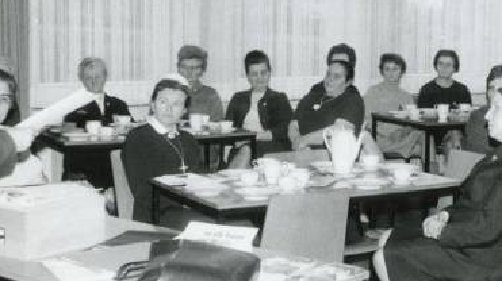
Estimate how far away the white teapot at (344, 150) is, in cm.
436.3
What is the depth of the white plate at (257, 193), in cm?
389.1
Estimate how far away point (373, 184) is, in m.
4.141
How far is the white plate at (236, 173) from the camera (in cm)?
431.2
